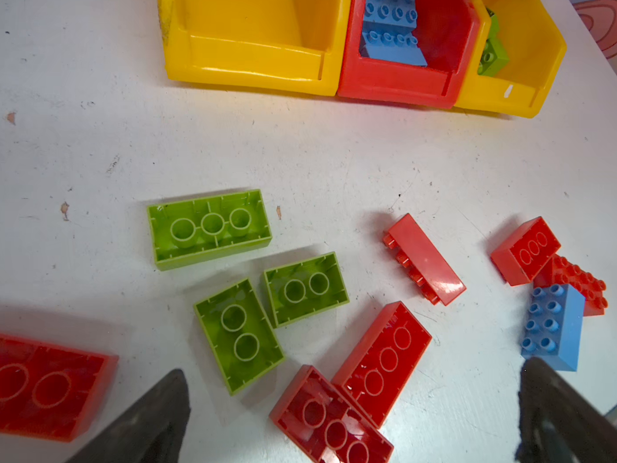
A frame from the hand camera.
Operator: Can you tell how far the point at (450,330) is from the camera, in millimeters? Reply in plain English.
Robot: The point at (450,330) appears at a camera distance of 227 millimeters.
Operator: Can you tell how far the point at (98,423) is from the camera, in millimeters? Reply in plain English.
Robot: The point at (98,423) appears at a camera distance of 157 millimeters.
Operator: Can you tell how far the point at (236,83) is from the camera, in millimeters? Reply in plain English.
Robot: The point at (236,83) appears at a camera distance of 210 millimeters.
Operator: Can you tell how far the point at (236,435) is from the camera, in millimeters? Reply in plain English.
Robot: The point at (236,435) appears at a camera distance of 170 millimeters.
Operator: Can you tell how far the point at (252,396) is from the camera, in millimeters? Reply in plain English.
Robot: The point at (252,396) appears at a camera distance of 178 millimeters.
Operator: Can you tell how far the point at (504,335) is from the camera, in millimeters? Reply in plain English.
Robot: The point at (504,335) appears at a camera distance of 240 millimeters.
